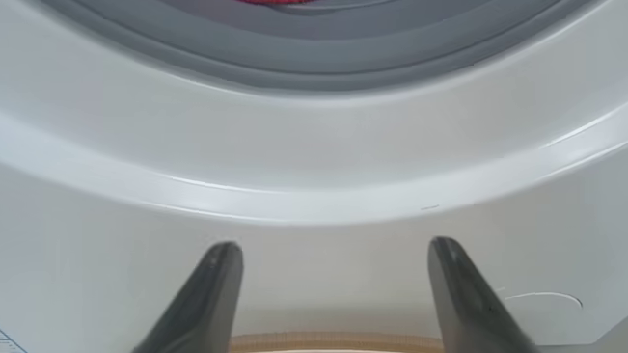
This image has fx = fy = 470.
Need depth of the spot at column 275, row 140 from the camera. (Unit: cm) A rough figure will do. 30cm
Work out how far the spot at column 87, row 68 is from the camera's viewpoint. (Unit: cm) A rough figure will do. 28cm
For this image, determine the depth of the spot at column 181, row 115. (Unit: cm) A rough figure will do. 29cm
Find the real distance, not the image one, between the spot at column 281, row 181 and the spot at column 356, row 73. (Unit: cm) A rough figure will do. 9cm
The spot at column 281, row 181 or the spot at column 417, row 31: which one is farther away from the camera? the spot at column 281, row 181
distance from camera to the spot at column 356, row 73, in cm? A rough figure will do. 27cm
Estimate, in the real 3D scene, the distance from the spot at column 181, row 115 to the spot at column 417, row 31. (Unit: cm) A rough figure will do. 15cm
